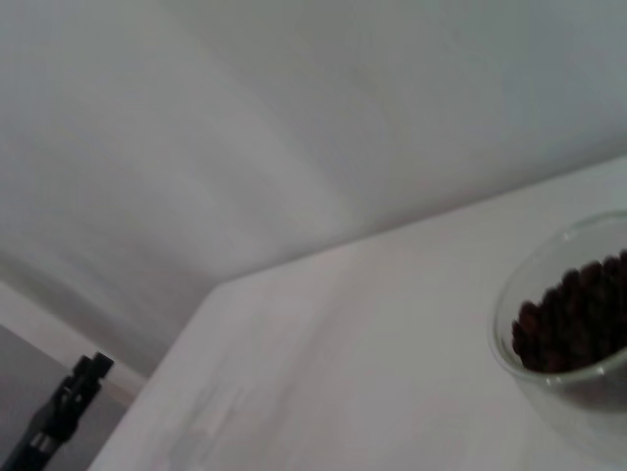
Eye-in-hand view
Please tell me the depth of the point at x=199, y=204 as seen from the camera. Answer: 743 millimetres
Please tell me the depth of the point at x=168, y=37 as seen from the camera. Answer: 534 millimetres
Please tell me the depth of the point at x=124, y=36 as seen from the camera. Answer: 559 millimetres
